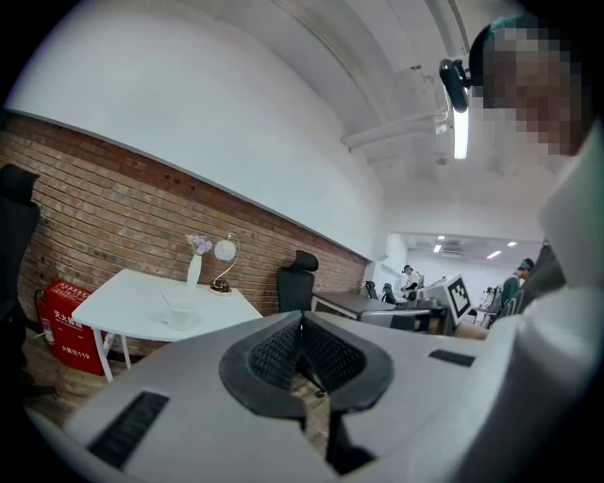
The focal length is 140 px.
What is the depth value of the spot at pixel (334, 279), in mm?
It's 2063 millimeters away.
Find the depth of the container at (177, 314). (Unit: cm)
The camera is 36.0 centimeters from the container at (177, 314).
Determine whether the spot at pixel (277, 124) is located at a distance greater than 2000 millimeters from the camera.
No
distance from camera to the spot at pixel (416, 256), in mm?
4910 millimeters, roughly.
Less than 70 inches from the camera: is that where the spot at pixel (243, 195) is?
Yes
